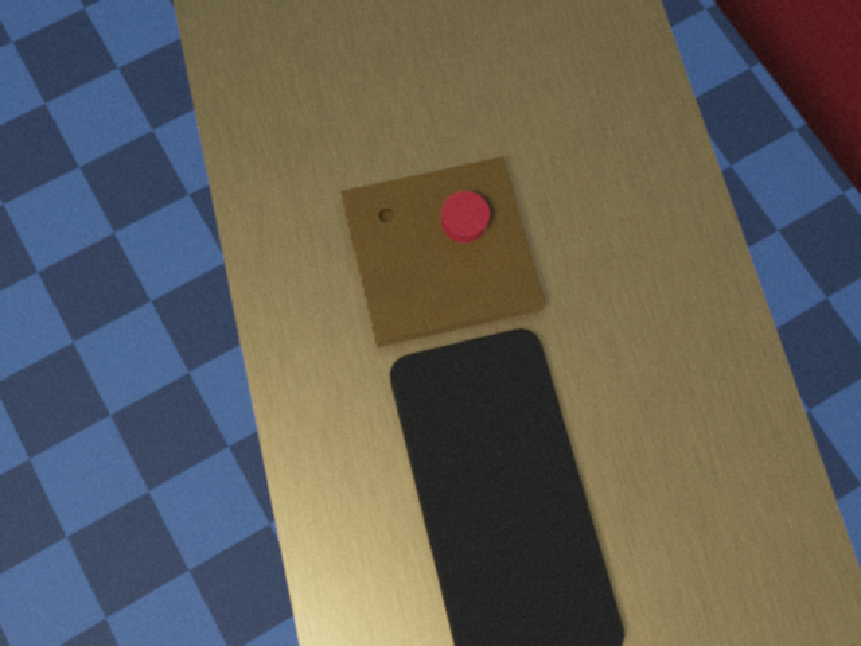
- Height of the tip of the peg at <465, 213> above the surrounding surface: 0.9cm
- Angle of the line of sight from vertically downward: 16 deg
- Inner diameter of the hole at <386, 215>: 0.7cm
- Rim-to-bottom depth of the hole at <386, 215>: 0.4cm
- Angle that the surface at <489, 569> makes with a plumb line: 90 deg
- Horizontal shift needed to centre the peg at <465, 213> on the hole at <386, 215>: 3.8cm
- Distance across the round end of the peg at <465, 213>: 2.3cm
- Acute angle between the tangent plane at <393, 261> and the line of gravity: 90 deg
